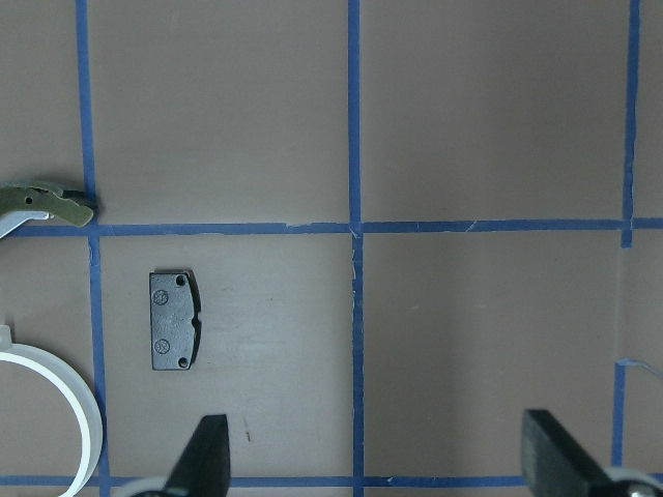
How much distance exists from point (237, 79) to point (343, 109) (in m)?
0.097

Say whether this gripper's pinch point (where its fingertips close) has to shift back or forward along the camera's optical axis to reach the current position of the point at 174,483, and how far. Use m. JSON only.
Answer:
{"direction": "back", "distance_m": 0.050}

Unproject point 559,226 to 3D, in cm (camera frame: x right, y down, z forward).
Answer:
(20.1, -1.9, 43.0)

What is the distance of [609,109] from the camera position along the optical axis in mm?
421

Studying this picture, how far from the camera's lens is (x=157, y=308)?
42.8cm

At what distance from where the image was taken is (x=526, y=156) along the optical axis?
16.75 inches

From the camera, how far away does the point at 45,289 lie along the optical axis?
0.441 m

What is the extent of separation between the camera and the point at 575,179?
0.426 meters

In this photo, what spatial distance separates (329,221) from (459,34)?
198 millimetres

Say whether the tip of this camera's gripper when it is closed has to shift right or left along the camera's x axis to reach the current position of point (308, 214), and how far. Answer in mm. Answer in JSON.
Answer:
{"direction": "left", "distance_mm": 37}

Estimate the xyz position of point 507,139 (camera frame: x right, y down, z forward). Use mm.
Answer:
(151, -96, 424)

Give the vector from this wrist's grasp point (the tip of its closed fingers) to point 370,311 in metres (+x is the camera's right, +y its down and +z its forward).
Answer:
(0.019, 0.000, 0.278)

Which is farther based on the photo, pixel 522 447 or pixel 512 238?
pixel 512 238

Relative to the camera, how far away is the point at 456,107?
0.423 meters

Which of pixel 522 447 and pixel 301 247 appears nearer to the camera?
pixel 522 447

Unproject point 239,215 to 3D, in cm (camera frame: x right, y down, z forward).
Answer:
(-8.7, -2.9, 43.3)

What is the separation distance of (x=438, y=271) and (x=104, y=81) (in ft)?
1.130

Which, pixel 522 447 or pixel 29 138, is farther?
pixel 29 138

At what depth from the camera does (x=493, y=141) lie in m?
0.425

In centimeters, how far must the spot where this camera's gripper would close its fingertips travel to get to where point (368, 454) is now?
31.9

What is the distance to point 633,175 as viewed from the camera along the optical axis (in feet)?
1.395

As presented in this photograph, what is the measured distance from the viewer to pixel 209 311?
44.0cm

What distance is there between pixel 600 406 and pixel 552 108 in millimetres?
276

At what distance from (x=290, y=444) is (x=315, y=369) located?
76 mm

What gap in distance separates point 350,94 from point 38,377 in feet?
1.273
